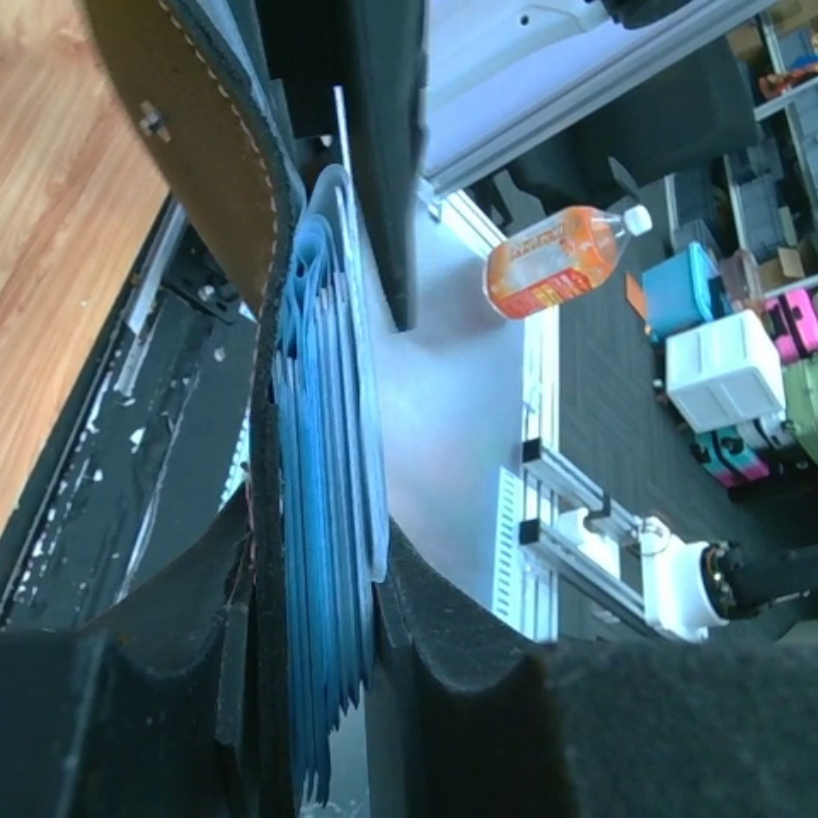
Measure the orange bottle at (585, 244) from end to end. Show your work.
True span: about 20.7 cm
Edge pixels: (486, 294), (647, 214)
Apparent span = sqrt((647 - 486)^2 + (294 - 214)^2) = 180 px
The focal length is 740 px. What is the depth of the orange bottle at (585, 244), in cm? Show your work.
Distance from the camera = focal length * true span / apparent span = 740 * 20.7 / 180 = 85.1 cm
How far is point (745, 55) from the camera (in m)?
5.52
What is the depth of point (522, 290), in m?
0.91
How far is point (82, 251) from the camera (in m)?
0.53
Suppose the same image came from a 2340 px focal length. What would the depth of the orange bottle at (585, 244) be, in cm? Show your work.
Distance from the camera = focal length * true span / apparent span = 2340 * 20.7 / 180 = 269.1 cm
